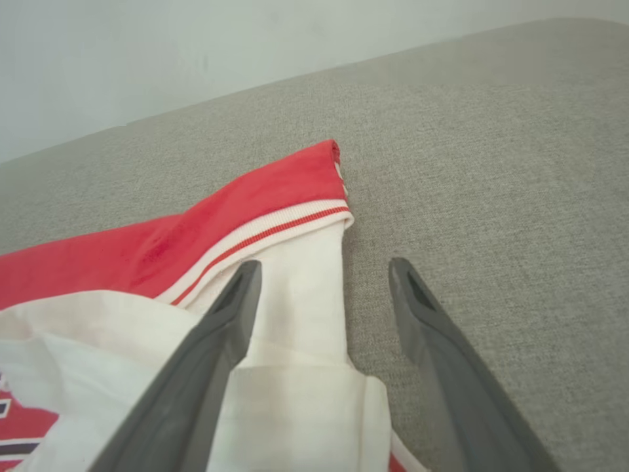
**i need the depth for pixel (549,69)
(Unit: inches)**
9.1 inches

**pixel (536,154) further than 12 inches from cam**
no

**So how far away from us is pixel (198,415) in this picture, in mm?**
66 millimetres

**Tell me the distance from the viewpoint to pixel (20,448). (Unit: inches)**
5.1 inches

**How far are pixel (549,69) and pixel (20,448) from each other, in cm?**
38.0 centimetres

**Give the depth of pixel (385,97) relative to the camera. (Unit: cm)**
24.7 centimetres

